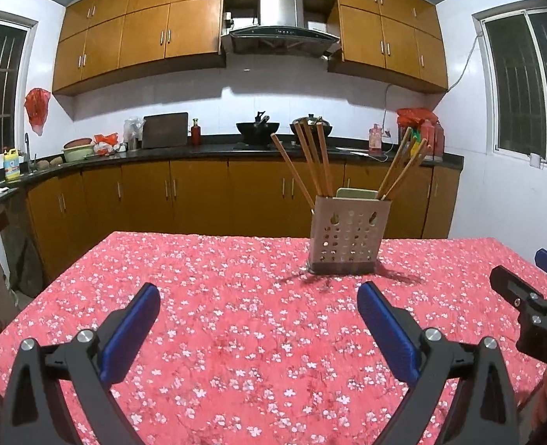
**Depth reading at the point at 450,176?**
The camera is 1.6m from the point at 450,176.

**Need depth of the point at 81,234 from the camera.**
Depth: 1.3m.

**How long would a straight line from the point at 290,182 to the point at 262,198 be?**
Roughly 0.2m.

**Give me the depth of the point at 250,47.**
About 1.5m.

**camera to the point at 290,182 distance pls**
1.5m or so.

